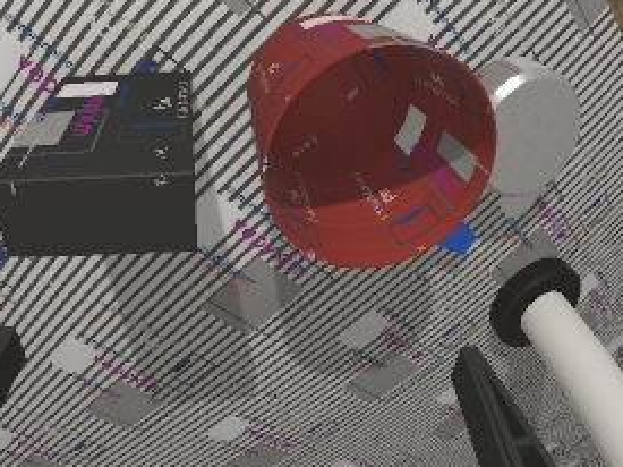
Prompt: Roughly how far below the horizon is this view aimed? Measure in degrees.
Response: 53 deg

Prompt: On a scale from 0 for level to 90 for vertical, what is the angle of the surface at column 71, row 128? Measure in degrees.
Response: 90 deg

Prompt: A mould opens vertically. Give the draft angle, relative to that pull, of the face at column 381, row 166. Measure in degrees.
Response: 4 deg

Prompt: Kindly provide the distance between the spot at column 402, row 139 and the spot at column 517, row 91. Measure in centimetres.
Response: 7.3 centimetres

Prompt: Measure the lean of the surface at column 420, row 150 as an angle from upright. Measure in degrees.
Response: 3 deg

